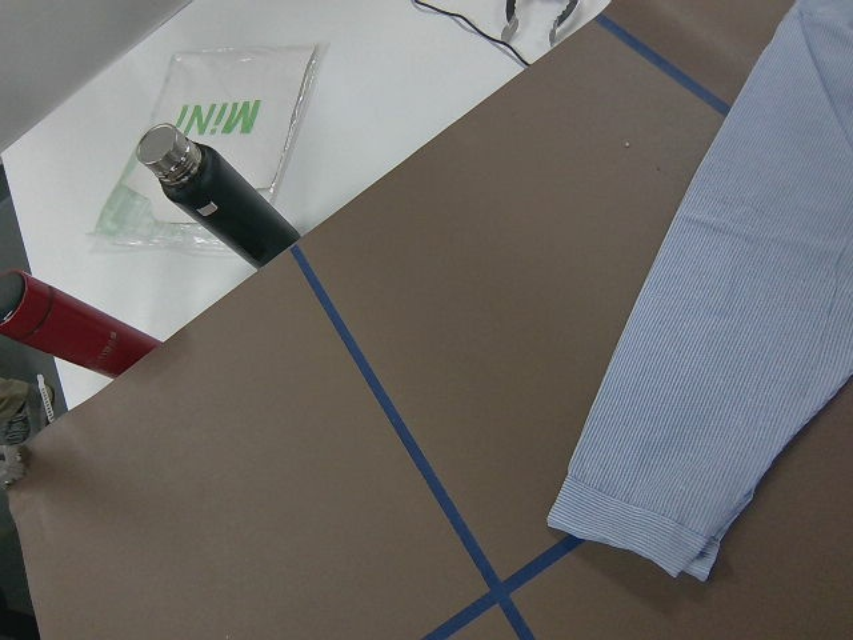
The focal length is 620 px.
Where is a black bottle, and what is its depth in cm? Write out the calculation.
Pixel: (196, 179)
Edges: (191, 217), (236, 171)
Apparent size = sqrt((236 - 191)^2 + (217 - 171)^2) = 64 px
Actual size: about 6.8 cm
Depth = focal length * actual size / apparent size = 620 * 6.8 / 64 = 65.9 cm
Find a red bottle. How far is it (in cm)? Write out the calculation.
Pixel: (40, 316)
Edges: (57, 356), (83, 303)
Apparent size = sqrt((83 - 57)^2 + (356 - 303)^2) = 59 px
Actual size: about 6.0 cm
Depth = focal length * actual size / apparent size = 620 * 6.0 / 59 = 63.1 cm
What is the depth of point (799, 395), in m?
0.449
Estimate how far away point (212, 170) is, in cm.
62.5
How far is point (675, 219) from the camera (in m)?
0.531
